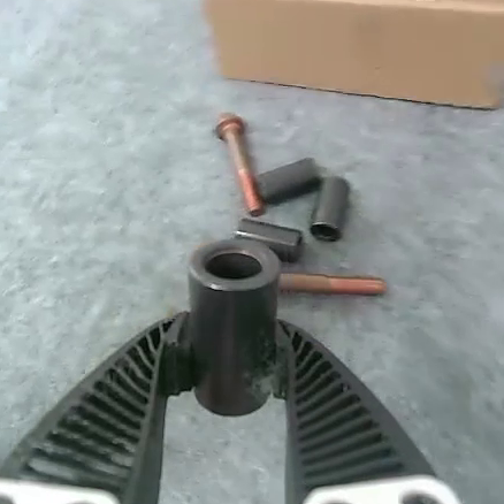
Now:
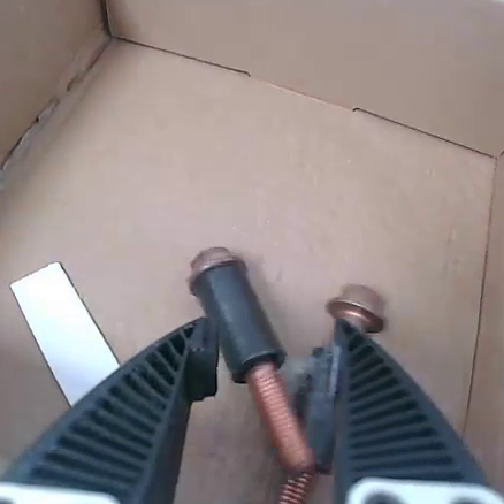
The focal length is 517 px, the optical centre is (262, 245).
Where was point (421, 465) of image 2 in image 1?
on the gripper
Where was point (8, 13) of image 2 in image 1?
out of view
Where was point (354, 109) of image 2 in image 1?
out of view
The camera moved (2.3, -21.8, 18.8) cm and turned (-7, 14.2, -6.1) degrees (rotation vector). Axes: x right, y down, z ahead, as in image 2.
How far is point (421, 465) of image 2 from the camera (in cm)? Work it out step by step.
Match in image 1: it moves with the camera, so can't triangulate
Depth ≈ 8.3 cm
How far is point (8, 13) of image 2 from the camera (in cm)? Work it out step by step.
Match in image 1: out of view, so can't triangulate
Depth ≈ 17.1 cm
